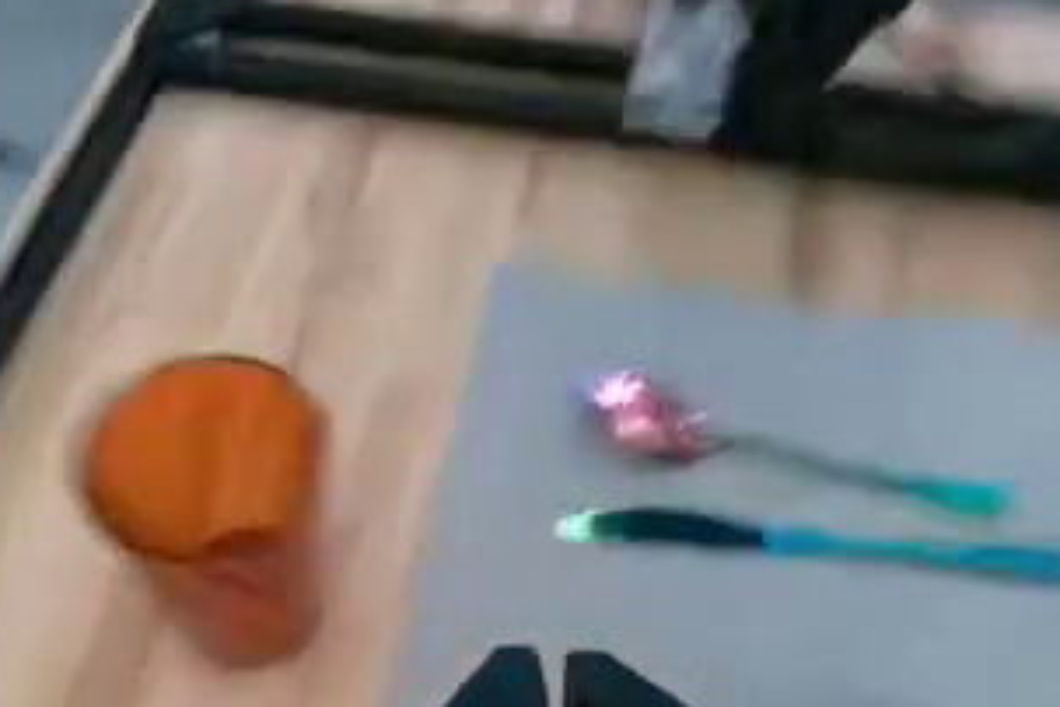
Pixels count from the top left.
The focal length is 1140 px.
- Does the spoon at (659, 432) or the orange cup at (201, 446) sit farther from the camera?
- The spoon is further away.
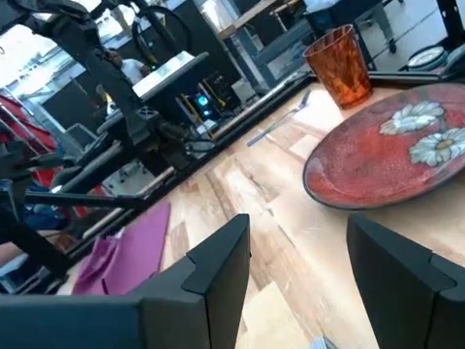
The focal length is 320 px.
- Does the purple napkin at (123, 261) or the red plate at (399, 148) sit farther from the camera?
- The purple napkin is further away.
